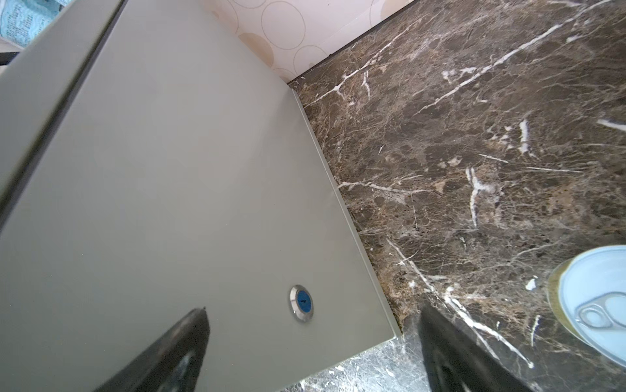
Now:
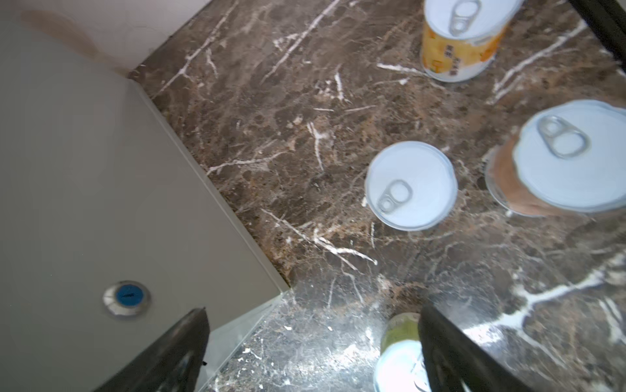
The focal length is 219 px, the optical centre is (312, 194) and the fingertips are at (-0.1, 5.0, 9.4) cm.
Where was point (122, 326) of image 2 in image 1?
[294, 328]
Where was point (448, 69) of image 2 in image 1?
out of view
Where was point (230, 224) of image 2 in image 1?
[354, 244]
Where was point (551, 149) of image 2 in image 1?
out of view
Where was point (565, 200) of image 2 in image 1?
out of view
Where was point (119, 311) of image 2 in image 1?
[297, 313]
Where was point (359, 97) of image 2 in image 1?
[553, 156]
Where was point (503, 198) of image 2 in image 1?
out of view
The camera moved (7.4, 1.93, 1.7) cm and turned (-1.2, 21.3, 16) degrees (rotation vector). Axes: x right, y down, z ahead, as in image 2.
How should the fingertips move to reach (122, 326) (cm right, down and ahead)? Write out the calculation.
Same point in image 1: (294, 328)
Lens distortion: small
With the camera's turn undone = (294, 328) rotated by (1.2, -21.3, -16) degrees = (249, 342)
Disparity in x = 249 - 122 = 127 px
Pixels from centre = 249 - 312 = -63 px
Depth = (focal length * move right - pixels from centre * move ahead) / disparity = (219 * 7.4 - (-63) * 1.7) / 127 = (1620.6 - (-107.1)) / 127 = 1727.7 / 127 = 13.6 cm
Right of the camera ~ -11.9 cm
Down from the camera ~ 7.7 cm
From the fingertips = (right, down, depth) - fingertips = (-11.9, 7.7, 13.6) - (-0.1, 5.0, 9.4) = (-11.8, 2.7, 4.2) cm
Between the fingers? no
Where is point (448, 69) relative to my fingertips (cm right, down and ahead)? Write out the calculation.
Same point in image 1: out of view, so can't triangulate
Depth ~ 23.3 cm
Right of the camera ~ 14.4 cm
Down from the camera ~ -12.4 cm
From the fingertips = (right, down, depth) - fingertips = (14.4, -12.4, 23.3) - (-0.1, 5.0, 9.4) = (14.5, -17.4, 13.9) cm
Between the fingers? no
